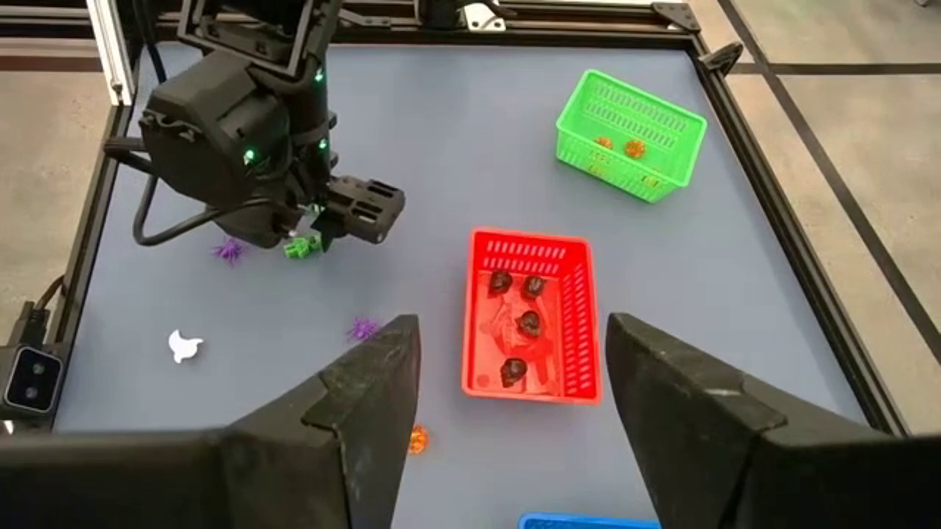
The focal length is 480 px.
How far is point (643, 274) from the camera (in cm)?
51.0
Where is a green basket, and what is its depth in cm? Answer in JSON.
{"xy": [612, 110], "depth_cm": 58.4}
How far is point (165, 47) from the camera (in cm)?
57.6
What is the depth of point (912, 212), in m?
1.75
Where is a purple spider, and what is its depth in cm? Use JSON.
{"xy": [227, 250], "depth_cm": 46.0}
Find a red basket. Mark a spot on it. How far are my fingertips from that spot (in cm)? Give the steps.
Where the fingertips would meet: at (511, 345), depth: about 10.9 cm
Red basket: at (560, 381), depth: about 43.8 cm
Forward = object depth - fingertip depth = 43.8 - 10.9 = 32.9 cm
Right of the fingertips: about 7.7 cm
Down from the fingertips: about 8.9 cm
Straight-line distance = sqrt(forward^2 + right^2 + down^2) = sqrt(32.9^2 + 7.7^2 + 8.9^2) = 34.9 cm
